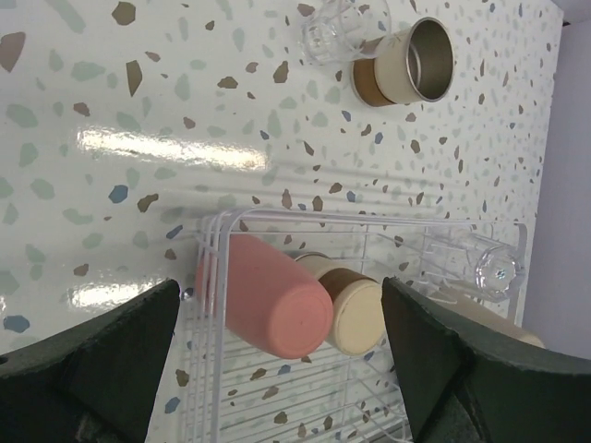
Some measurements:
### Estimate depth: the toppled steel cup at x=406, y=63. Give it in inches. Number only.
12.9

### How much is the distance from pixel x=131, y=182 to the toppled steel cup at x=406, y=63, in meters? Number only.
0.262

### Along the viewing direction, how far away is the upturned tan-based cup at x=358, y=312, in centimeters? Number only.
29.1

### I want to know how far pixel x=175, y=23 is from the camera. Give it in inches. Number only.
11.3

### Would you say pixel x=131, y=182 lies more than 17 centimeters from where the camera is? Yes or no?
Yes.

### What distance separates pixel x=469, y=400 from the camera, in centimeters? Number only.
7.5

